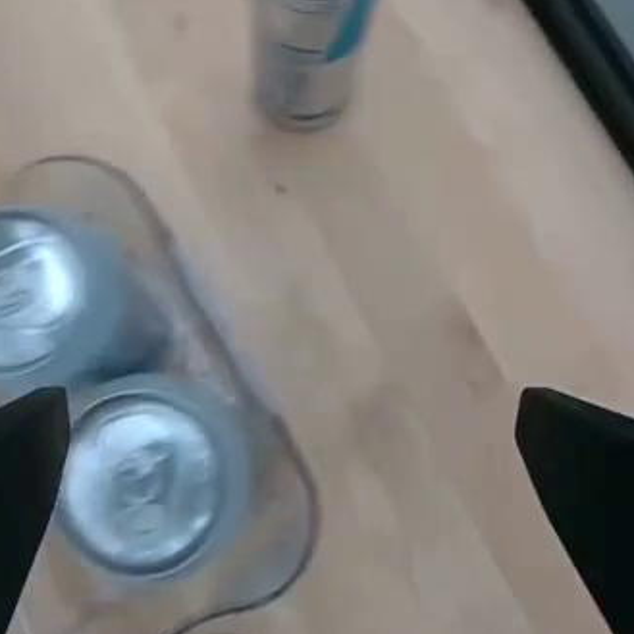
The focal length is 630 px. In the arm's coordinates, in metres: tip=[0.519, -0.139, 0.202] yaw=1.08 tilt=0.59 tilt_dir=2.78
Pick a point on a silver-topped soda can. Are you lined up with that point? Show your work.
Silver-topped soda can: pixel (45, 317)
Spot straight below the gripper: (297, 429)
Offset right in the picture ≈ -0.076 m
Offset up in the picture ≈ 0.031 m
Picture right, in the arm's axes = (cos(yaw), sin(yaw)) = (cos(1.08), sin(1.08)) = (0.471, 0.882)
Picture up, in the arm's axes = (-sin(yaw), cos(yaw)) = (-0.882, 0.471)
Move = offset right · picture right + offset up · picture up = -0.076 · (0.471, 0.882) + 0.031 · (-0.882, 0.471) = (-0.063, -0.052) m
Target = tip + move = (0.519, -0.139) + (-0.063, -0.052) = (0.456, -0.191) m
Distance to move = √((-0.063)² + (-0.052)²) = 0.082 m
Lined up (within 0.02 m)? 0.082 ≥ 0.02, so no
